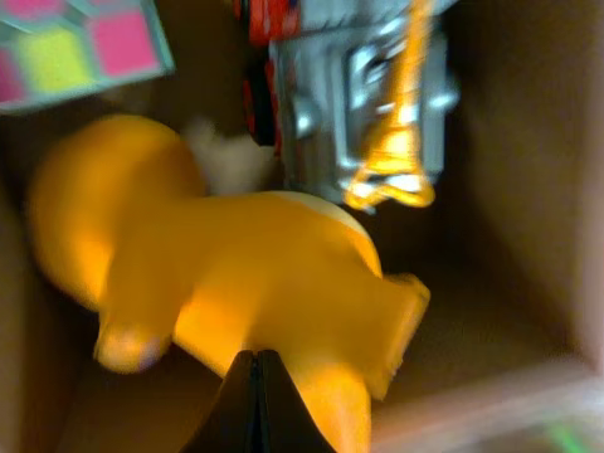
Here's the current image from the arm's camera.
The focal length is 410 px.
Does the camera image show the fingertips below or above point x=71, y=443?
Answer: above
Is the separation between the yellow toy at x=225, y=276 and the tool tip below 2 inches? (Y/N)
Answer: Y
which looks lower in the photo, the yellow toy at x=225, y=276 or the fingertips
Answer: the fingertips
